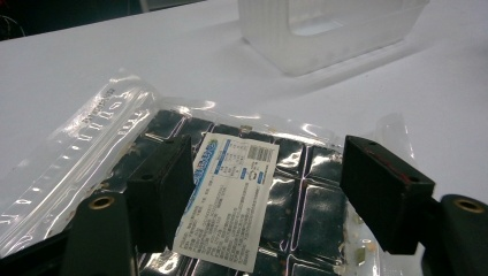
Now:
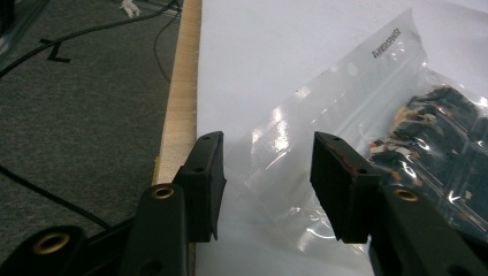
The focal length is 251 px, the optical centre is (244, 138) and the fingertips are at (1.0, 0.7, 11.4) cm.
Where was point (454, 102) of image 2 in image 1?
[160, 122]
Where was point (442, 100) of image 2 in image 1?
[154, 125]
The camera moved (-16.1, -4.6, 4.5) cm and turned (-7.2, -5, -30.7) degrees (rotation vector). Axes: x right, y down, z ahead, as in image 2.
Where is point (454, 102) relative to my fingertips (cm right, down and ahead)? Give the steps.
Same point in image 1: (160, 122)
Lens distortion: small
Without the rotation = (160, 122) rotated by (7.2, 5, 30.7) degrees = (209, 57)
Parallax in x = 209 − 454 = -245 px
Pixels from centre = 209 − 244 = -35 px
Depth = (focal length × move right − pixels from centre × move ahead) / parallax = (251 × (-16.1) − (-35) × 4.5) / (-245) = (-4041.1 − (-157.5)) / (-245) = -3883.6 / (-245) = 15.9 cm
Right of the camera ≈ 13.5 cm
Down from the camera ≈ -2.3 cm
Offset = (right, down, depth) − fingertips = (13.5, -2.3, 15.9) − (1.0, 0.7, 11.4) = (12.5, -3.0, 4.5) cm
Between the fingers? no
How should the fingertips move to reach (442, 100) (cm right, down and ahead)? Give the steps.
Same point in image 1: (154, 125)
Lens distortion: small
Without the rotation = (154, 125) rotated by (7.2, 5, 30.7) degrees = (202, 56)
Parallax in x = 202 − 442 = -240 px
Pixels from centre = 202 − 244 = -42 px
Depth = (focal length × move right − pixels from centre × move ahead) / parallax = (251 × (-16.1) − (-42) × 4.5) / (-240) = (-4041.1 − (-189)) / (-240) = -3852.1 / (-240) = 16.1 cm
Right of the camera ≈ 12.9 cm
Down from the camera ≈ -2.4 cm
Offset = (right, down, depth) − fingertips = (12.9, -2.4, 16.1) − (1.0, 0.7, 11.4) = (11.9, -3.1, 4.7) cm
Between the fingers? no
